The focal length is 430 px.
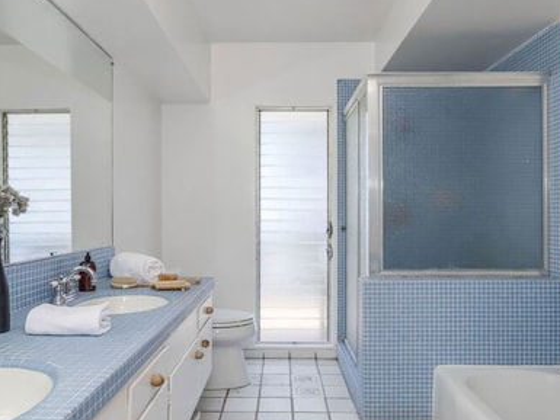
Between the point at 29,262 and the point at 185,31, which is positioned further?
the point at 185,31

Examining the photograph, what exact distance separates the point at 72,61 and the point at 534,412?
2813 mm

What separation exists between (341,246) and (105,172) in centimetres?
184

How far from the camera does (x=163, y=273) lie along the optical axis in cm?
224

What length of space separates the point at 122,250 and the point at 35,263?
38.2 inches

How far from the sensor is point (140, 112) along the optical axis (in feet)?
10.0

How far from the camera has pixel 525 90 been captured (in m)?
2.42

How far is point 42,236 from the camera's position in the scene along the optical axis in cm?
184

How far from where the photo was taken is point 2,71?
5.14 feet

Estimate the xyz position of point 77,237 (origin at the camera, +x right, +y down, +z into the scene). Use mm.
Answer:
(-998, 141, 2123)

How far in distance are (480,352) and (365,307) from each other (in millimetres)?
656

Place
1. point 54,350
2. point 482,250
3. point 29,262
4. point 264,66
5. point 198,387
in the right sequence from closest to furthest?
point 54,350 < point 29,262 < point 198,387 < point 482,250 < point 264,66

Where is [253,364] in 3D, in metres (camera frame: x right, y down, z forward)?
(-0.21, 1.21, 3.33)

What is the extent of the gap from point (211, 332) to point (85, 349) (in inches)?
54.5

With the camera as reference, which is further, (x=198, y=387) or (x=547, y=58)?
(x=547, y=58)

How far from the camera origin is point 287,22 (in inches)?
125

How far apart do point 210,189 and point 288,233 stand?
729mm

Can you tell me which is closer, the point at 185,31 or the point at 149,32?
the point at 149,32

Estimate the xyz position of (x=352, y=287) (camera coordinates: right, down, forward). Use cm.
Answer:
(51, 55, 304)

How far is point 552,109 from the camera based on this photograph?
2.37m

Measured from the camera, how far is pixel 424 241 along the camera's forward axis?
7.91 ft

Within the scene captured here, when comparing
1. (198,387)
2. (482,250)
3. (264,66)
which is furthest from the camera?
(264,66)

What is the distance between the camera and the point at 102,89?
2.42 metres
